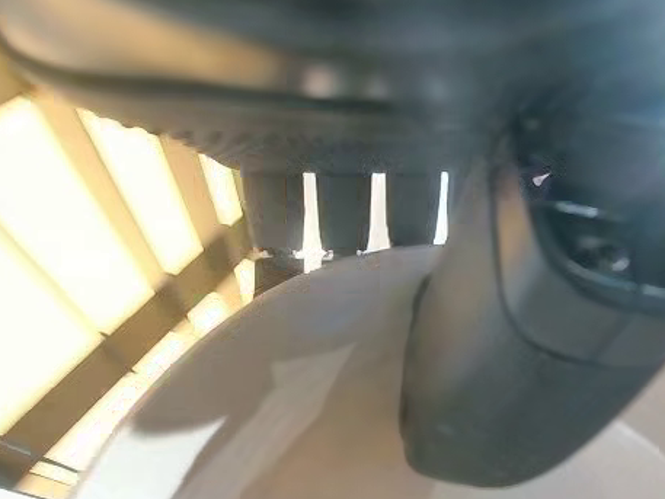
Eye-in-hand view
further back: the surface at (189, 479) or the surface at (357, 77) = The surface at (189, 479).
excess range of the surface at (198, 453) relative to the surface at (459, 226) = 0.023 m.
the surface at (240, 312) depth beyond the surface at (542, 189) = 0.040 m.
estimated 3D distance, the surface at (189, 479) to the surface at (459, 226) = 0.068 m.
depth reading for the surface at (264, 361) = 0.093 m.
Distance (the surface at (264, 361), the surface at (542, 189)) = 0.064 m.
